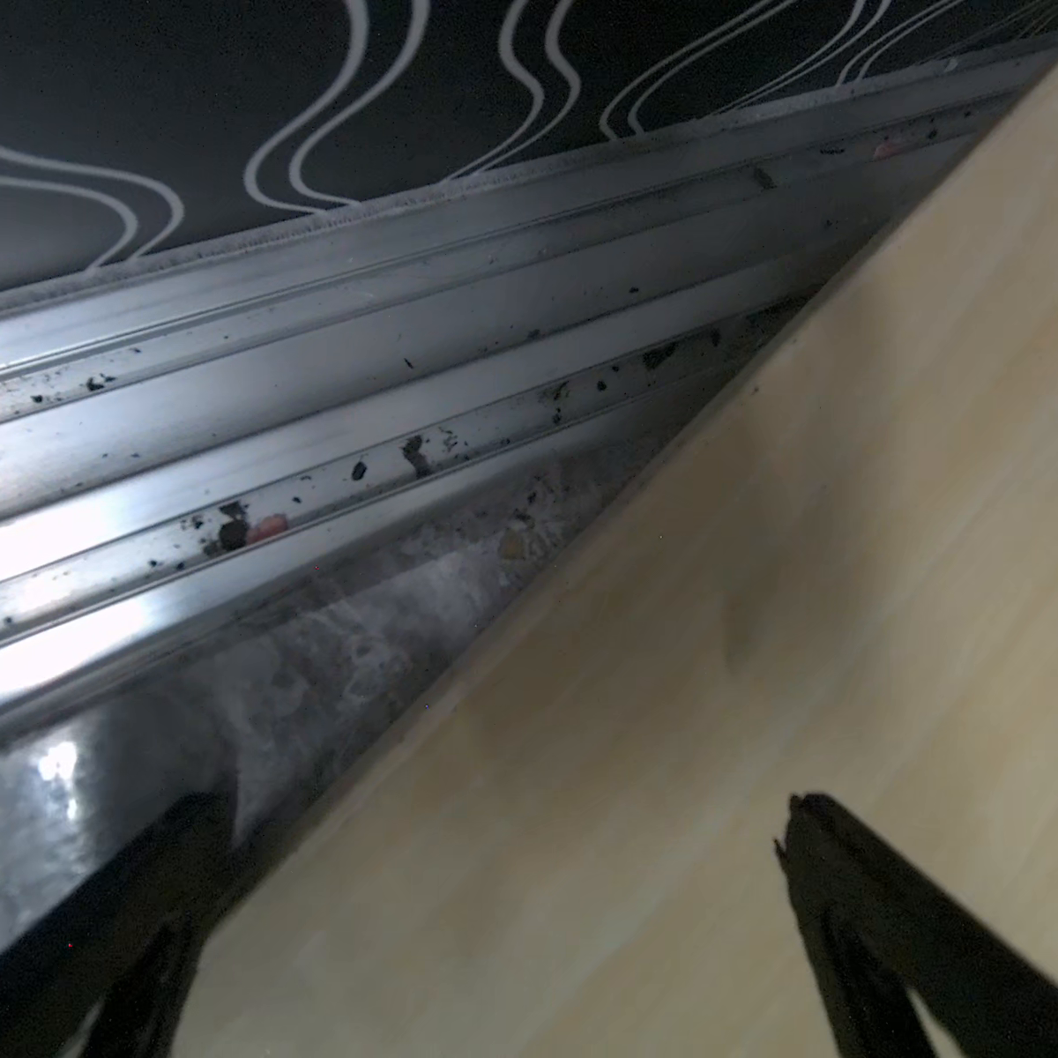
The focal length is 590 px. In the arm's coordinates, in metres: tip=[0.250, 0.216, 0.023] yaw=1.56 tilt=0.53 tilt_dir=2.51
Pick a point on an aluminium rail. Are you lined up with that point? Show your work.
Aluminium rail: at (134, 441)
Where the gripper would land: (484, 784)
Error right in the picture ≈ -0.064 m
Error up in the picture ≈ 0.061 m
Picture right, in the arm's axes = (cos(yaw), sin(yaw)) = (cos(1.56), sin(1.56)) = (0.011, 1.000)
Picture up, in the arm's axes = (-sin(yaw), cos(yaw)) = (-1.000, 0.011)
Move = error right × picture right + error up × picture up = -0.064 × (0.011, 1.000) + 0.061 × (-1.000, 0.011) = (-0.062, -0.063) m
Target = tip + move = (0.250, 0.216) + (-0.062, -0.063) = (0.188, 0.153) m
Length of the move = √((-0.062)² + (-0.063)²) = 0.088 m
Lined up (within 0.02 m)? 0.088 ≥ 0.02, so no
